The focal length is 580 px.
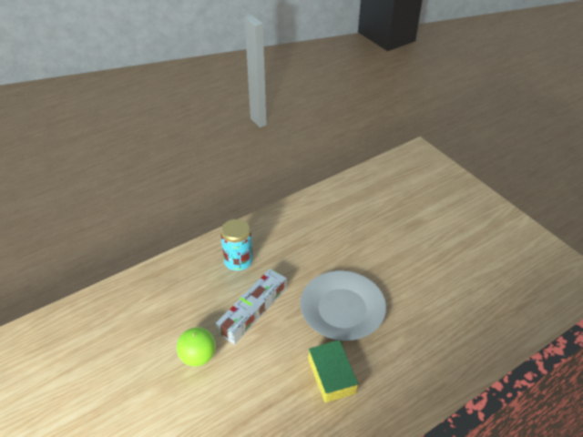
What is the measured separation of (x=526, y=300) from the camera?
4.036 feet

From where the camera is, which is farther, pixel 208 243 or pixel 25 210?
pixel 25 210

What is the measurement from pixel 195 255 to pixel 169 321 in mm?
184

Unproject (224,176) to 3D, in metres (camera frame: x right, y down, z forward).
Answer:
(-0.306, -0.193, 2.659)

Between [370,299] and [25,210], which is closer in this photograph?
[370,299]

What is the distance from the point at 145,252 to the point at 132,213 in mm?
242

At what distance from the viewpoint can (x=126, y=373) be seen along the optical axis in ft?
3.633

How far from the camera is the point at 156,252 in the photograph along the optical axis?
2.328 m

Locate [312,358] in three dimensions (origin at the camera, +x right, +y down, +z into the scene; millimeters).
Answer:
(40, 261, 1088)

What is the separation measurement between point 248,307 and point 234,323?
0.047m

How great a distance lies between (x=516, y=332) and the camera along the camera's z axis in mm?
1174

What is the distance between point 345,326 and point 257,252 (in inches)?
10.88

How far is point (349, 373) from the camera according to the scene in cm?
106.5

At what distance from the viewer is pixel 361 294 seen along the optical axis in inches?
48.60

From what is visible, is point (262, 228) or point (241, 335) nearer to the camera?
point (241, 335)

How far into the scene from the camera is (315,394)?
1.077 meters

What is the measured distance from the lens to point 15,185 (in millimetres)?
2613
